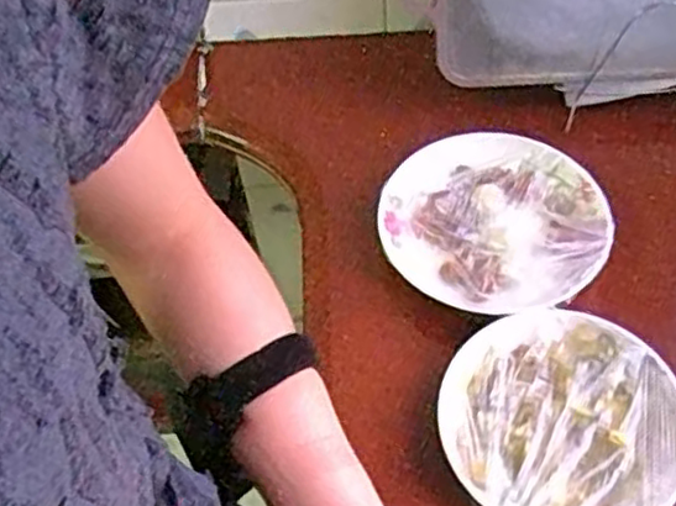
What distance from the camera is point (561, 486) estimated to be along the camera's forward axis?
1.823ft

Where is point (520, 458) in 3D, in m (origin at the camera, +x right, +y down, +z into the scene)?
(0.129, 0.145, 0.566)

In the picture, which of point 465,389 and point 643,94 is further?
point 643,94

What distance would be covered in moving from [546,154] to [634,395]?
0.239m

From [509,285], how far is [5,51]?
0.498 metres

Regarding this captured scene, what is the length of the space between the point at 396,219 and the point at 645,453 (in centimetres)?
27.5

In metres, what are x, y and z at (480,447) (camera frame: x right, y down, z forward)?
(0.102, 0.140, 0.576)

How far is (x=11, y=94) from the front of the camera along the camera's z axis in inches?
8.76

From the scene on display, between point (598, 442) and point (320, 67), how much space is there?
19.76 inches

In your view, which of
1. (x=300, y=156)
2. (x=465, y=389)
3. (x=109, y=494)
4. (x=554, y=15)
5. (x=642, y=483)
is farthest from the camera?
(x=300, y=156)

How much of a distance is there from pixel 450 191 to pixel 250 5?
31.8 cm

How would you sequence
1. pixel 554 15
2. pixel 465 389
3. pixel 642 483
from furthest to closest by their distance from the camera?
pixel 554 15
pixel 465 389
pixel 642 483

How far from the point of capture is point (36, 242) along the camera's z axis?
0.223 m

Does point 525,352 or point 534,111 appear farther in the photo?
point 534,111

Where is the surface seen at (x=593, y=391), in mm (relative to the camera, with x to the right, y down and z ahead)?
(189, 103, 588)

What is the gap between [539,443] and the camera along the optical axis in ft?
1.873

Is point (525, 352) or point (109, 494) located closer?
point (109, 494)

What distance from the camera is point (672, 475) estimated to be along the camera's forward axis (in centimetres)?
54.7

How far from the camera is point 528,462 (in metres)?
0.563

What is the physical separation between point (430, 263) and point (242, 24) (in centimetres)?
36.4

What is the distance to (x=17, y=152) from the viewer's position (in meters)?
0.222

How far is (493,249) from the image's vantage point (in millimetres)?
674

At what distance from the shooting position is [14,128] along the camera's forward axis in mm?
222
